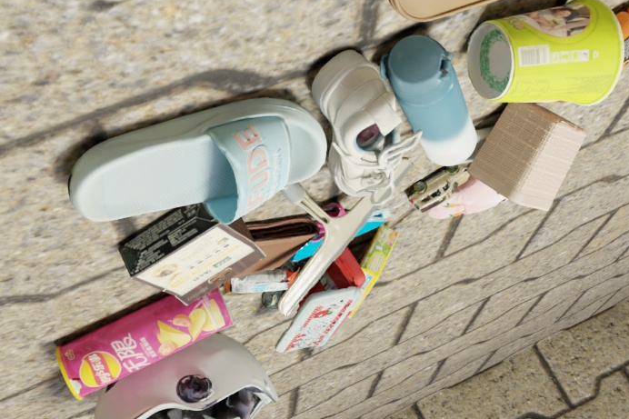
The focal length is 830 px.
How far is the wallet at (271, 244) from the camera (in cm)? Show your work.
Edges: (230, 276), (315, 223)
Physical size across the view: about 12.4 cm
Size in the image = sqrt((315 - 230)^2 + (276 - 223)^2) = 100 px
Distance from the camera = focal length * physical size / size in the image = 830 * 12.4 / 100 = 102.9 cm
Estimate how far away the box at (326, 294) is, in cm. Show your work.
Edges: (358, 261), (278, 352)
Physical size across the view: about 17.2 cm
Size in the image = sqrt((358 - 278)^2 + (352 - 261)^2) = 121 px
Distance from the camera = focal length * physical size / size in the image = 830 * 17.2 / 121 = 118.0 cm
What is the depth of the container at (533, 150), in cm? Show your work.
Edges: (553, 112), (506, 198)
Physical size across the view: about 12.1 cm
Size in the image = sqrt((553 - 506)^2 + (198 - 112)^2) = 98 px
Distance from the camera = focal length * physical size / size in the image = 830 * 12.1 / 98 = 102.5 cm
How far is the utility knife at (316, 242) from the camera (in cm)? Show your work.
Edges: (290, 258), (390, 213)
Physical size across the view: about 14.7 cm
Size in the image = sqrt((390 - 290)^2 + (258 - 213)^2) = 110 px
Distance from the camera = focal length * physical size / size in the image = 830 * 14.7 / 110 = 110.9 cm
